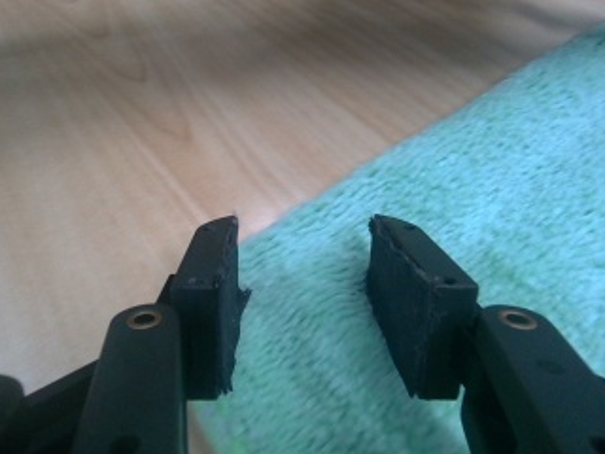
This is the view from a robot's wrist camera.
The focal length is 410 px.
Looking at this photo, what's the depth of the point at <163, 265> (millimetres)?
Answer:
117 mm or so.
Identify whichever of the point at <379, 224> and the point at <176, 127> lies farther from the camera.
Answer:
Looks like the point at <176, 127>.
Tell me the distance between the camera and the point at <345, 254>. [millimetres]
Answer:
The depth is 100 mm.
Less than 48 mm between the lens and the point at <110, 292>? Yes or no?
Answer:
No
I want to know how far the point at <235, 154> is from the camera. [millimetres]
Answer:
I'd say 141 mm.
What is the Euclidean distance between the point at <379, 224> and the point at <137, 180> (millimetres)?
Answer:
It's about 84 mm.
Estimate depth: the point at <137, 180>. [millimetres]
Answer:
I'd estimate 133 mm.
